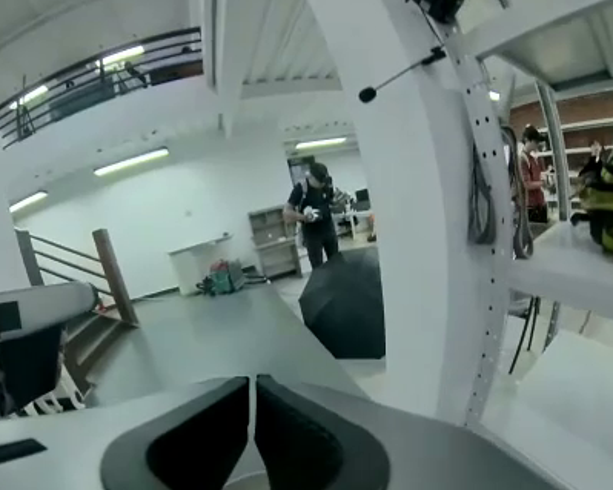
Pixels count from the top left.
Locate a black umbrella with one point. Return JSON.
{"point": [344, 306]}
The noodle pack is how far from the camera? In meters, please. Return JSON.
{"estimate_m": null}
